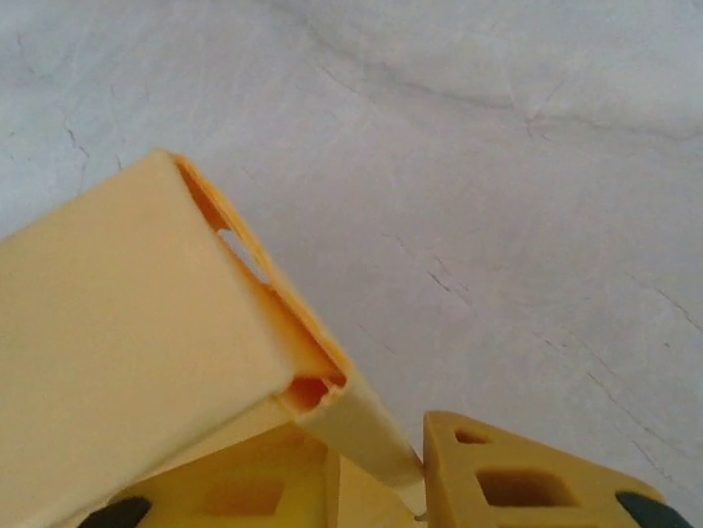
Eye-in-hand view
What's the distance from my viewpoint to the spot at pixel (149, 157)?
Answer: 68mm.
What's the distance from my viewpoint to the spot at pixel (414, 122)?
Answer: 199mm.
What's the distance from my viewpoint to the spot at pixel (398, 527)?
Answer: 131mm.
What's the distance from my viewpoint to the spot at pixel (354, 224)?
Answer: 182mm.
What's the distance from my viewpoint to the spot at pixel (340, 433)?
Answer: 66mm.
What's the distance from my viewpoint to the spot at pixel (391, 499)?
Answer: 133mm.
